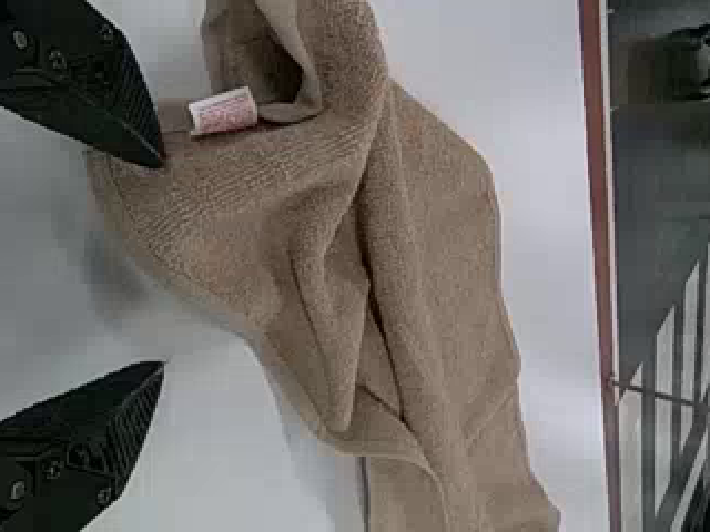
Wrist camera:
Looking through the camera, the textured brown cloth towel is about 23 centimeters away.
The estimated length of the label is 3 centimeters.
The camera sees the label at a depth of 20 centimeters.
